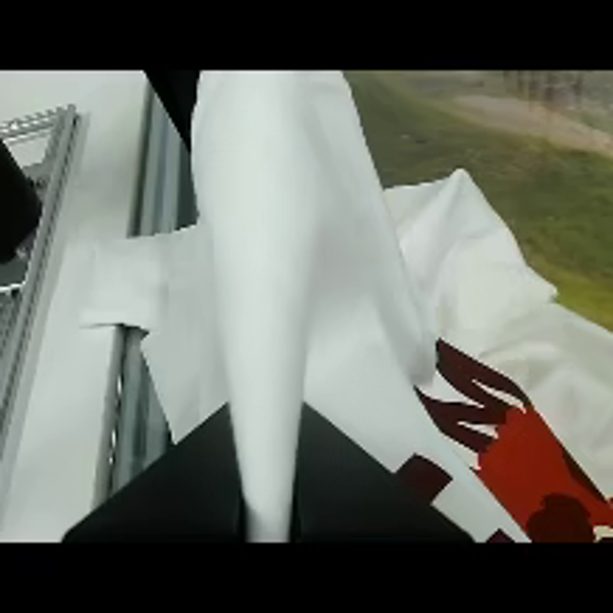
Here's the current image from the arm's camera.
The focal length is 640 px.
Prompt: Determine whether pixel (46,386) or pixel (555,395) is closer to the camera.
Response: Pixel (555,395)

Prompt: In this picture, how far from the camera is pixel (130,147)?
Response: 27.7 inches

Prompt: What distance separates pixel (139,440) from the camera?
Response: 17.5 inches

